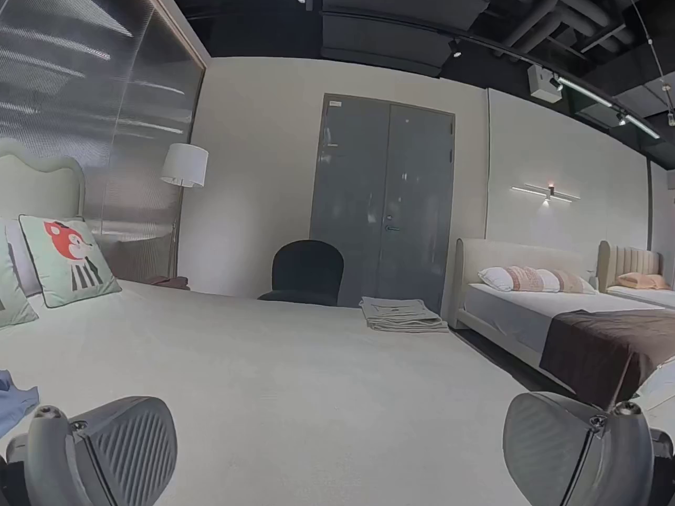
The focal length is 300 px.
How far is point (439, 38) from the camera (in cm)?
219.4
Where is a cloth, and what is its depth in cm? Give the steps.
Pixel: (384, 314)
Opposite edges: (363, 313), (439, 317)
Size in pixels = √((439 - 363)² + (317 - 313)²) = 76 px
Real size ≈ 29.7 cm
Depth = focal length · real size / size in pixels = 300 · 29.7 / 76 = 117.2 cm
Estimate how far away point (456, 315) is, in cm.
285.9
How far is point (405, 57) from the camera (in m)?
2.636
